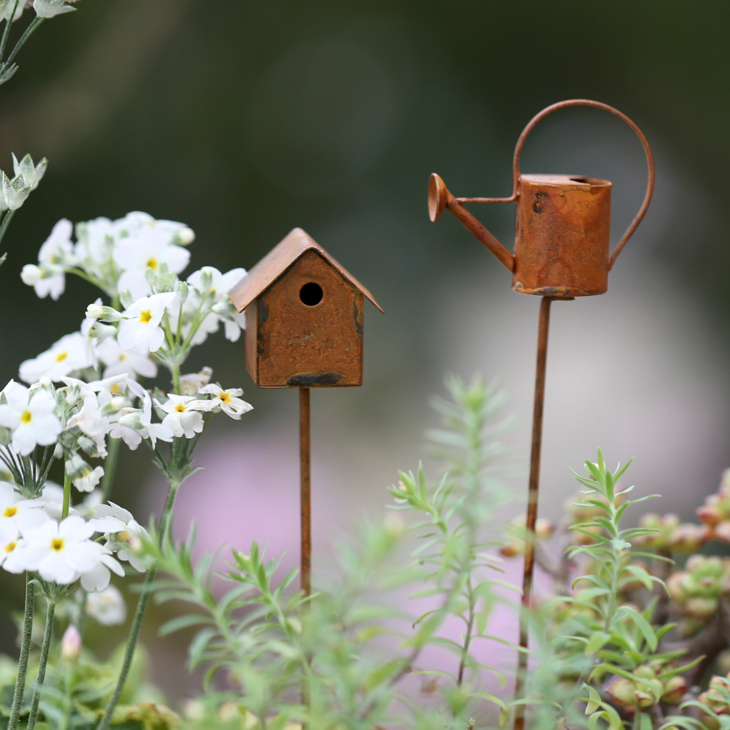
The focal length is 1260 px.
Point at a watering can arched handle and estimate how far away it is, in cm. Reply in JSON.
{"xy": [620, 117], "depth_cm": 29.1}
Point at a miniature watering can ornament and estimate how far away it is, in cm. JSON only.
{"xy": [551, 222], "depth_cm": 28.7}
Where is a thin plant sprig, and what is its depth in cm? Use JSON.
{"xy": [461, 530], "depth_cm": 23.9}
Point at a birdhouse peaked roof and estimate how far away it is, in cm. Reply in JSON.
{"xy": [281, 265], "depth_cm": 27.8}
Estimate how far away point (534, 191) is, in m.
0.287
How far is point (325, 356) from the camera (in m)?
0.284
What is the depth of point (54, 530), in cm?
24.2
